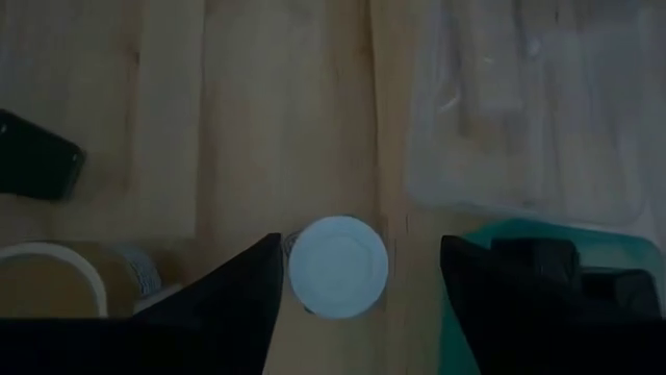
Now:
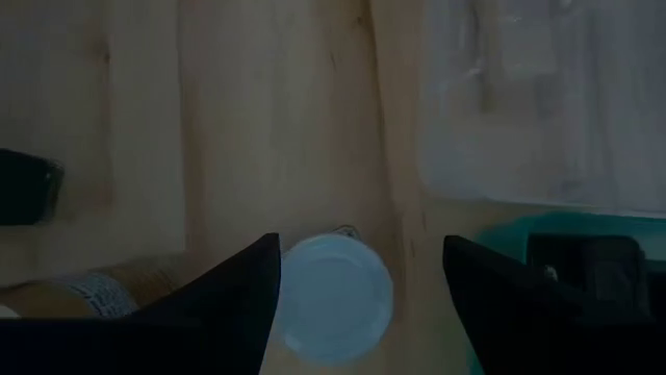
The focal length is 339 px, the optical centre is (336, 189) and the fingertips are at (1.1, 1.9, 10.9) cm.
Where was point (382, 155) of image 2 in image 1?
[374, 164]
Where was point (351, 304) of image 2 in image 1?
[354, 273]
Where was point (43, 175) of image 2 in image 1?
[71, 156]
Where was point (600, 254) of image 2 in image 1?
[547, 252]
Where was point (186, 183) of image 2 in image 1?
[199, 176]
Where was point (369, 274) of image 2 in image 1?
[369, 253]
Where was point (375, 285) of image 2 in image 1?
[372, 263]
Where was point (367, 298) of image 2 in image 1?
[368, 268]
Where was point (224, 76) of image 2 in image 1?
[241, 84]
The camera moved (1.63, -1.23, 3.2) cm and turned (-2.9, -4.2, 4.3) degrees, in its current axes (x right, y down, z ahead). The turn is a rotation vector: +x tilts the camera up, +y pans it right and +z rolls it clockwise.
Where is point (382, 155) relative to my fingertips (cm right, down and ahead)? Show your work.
Match in image 1: (374, 164)
Lens distortion: small
Without the rotation = (374, 164) rotated by (2.9, 4.2, -4.3) degrees = (397, 143)
Shift in x = 397 − 382 = 15 px
Pixels from centre = 397 − 336 = 61 px
Depth = (focal length × move right − pixels from centre × move ahead) / shift = (339 × 1.63 − 61 × 3.2) / 15 = (552.57 − 195.2) / 15 = 357.37 / 15 = 23.8 cm
Right of the camera = (x − centre x) × depth / focal length = (382 − 336) × 23.8 / 339 = 3.2 cm
Down from the camera = (y − centre y) × depth / focal length = (155 − 189) × 23.8 / 339 = -2.4 cm
From the fingertips = (right, down, depth) − fingertips = (3.2, -2.4, 23.8) − (1.1, 1.9, 10.9) = (2.1, -4.3, 12.9) cm
Between the fingers? no
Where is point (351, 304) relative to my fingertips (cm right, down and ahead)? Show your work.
Match in image 1: (354, 273)
Lens distortion: small
Without the rotation = (354, 273) rotated by (2.9, 4.2, -4.3) degrees = (384, 253)
Shift in y = 253 − 304 = -51 px
Pixels from centre = 253 − 189 = 64 px
Depth = (focal length × move down − pixels from centre × move ahead) / shift = (339 × (-1.23) − 64 × 3.2) / (-51) = (-416.97 − 204.8) / (-51) = -621.77 / (-51) = 12.2 cm
Right of the camera = (x − centre x) × depth / focal length = (351 − 336) × 12.2 / 339 = 0.5 cm
Down from the camera = (y − centre y) × depth / focal length = (304 − 189) × 12.2 / 339 = 4.1 cm
From the fingertips = (right, down, depth) − fingertips = (0.5, 4.1, 12.2) − (1.1, 1.9, 10.9) = (-0.6, 2.2, 1.3) cm
Between the fingers? no
